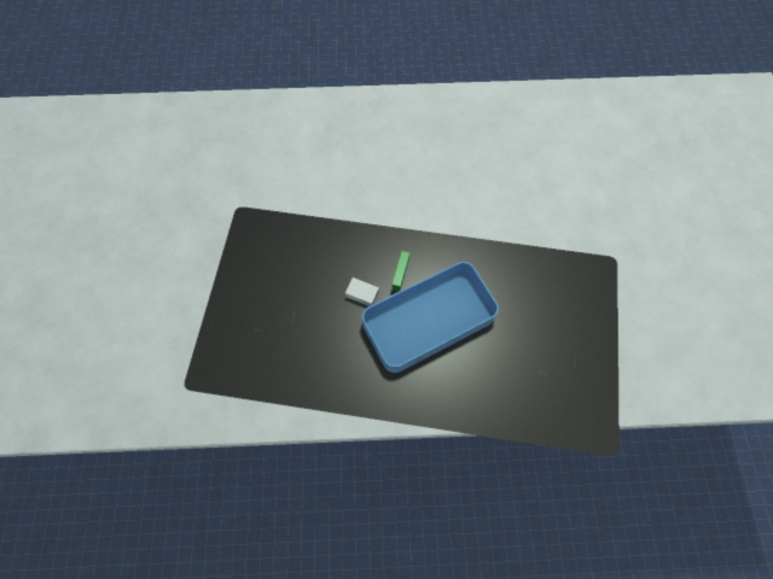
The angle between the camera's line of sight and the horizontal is 68°.
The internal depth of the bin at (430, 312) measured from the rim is 3.5 centimetres.
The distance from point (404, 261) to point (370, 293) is 7.8 centimetres.
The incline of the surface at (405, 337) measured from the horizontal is 0°.
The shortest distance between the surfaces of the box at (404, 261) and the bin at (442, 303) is 1.1 centimetres.
